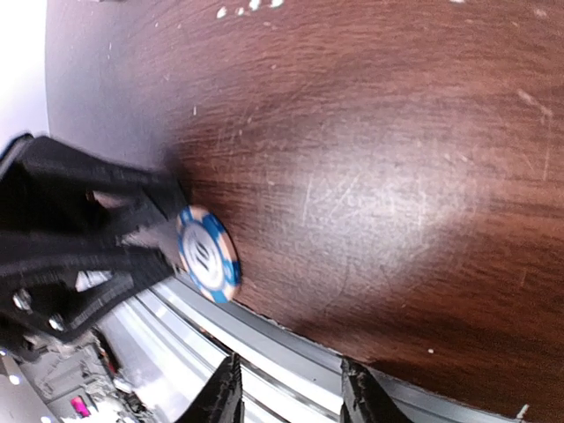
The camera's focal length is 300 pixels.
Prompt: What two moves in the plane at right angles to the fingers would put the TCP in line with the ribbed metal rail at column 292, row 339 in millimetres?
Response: right by 0; up by 5

